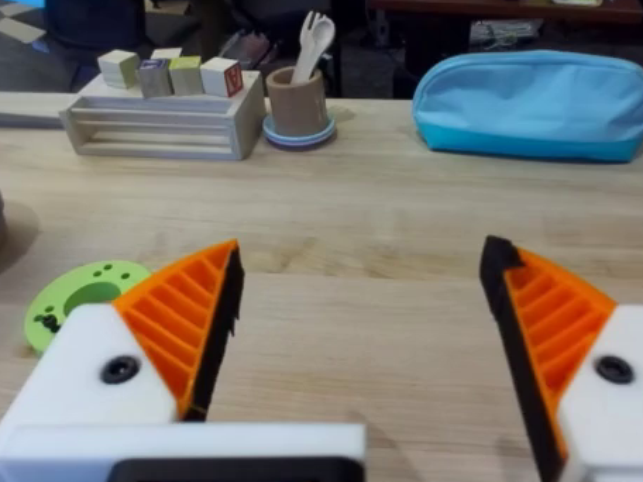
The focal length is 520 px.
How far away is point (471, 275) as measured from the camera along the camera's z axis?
0.395 meters

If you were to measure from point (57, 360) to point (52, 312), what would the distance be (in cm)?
27.4

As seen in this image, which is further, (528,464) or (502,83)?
(502,83)

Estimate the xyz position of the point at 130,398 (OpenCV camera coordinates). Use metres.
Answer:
(-0.040, 0.033, 0.113)

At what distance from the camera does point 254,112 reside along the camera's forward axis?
56.2 cm

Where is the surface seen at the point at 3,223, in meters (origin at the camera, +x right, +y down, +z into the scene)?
(-0.265, -0.015, 0.449)

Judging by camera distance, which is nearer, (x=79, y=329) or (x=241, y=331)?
(x=79, y=329)

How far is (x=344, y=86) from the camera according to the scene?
2.740 meters

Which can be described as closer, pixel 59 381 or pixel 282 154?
pixel 59 381

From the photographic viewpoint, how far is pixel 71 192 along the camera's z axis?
20.24 inches

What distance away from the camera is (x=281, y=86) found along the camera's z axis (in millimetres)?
518

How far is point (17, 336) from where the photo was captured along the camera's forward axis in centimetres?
37.8

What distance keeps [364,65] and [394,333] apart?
2785 mm

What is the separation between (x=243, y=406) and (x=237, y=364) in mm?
32

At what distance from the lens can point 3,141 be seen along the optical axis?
0.599 meters

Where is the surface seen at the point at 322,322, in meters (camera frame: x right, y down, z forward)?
(0.001, 0.058, 0.369)

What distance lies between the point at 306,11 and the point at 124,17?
2.541 ft

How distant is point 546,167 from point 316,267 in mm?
262

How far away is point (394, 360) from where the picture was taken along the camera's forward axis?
341 mm

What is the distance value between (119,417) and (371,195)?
15.45 inches

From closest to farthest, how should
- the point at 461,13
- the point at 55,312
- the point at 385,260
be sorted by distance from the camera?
the point at 55,312
the point at 385,260
the point at 461,13

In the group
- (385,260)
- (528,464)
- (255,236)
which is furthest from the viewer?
(255,236)

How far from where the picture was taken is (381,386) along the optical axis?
0.327 m
